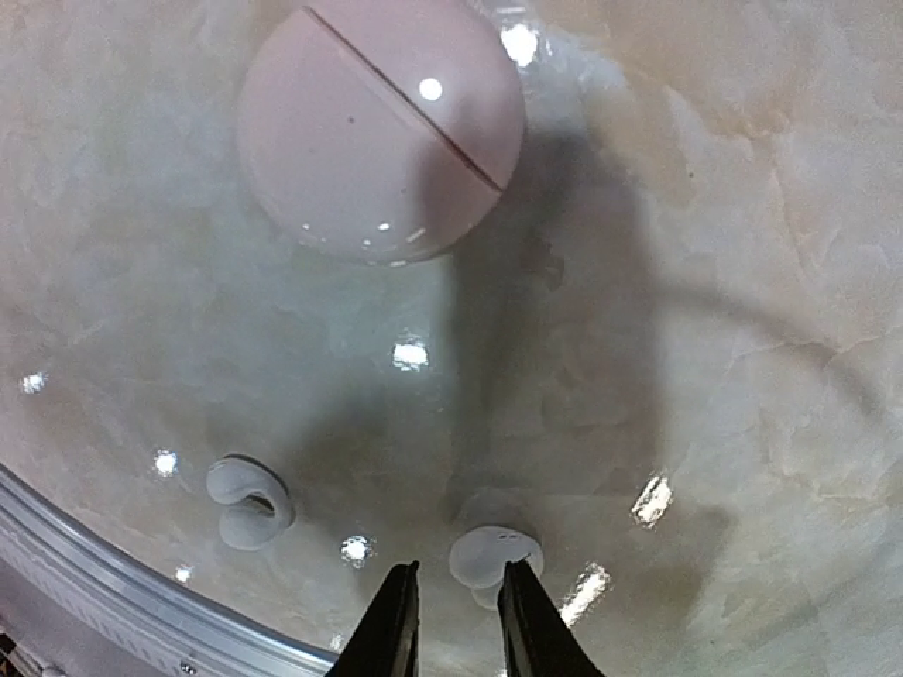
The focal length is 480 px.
- How far left or right of the fingertips is the closed white case located at (381, 127)? Measure in cm. Positive means right.
= -1.2
- Tell me whether the closed white case located at (381, 127) is above or below the gripper axis in the wrist view, and how far. Measure in cm. Use signs: + is up.
= +8.7
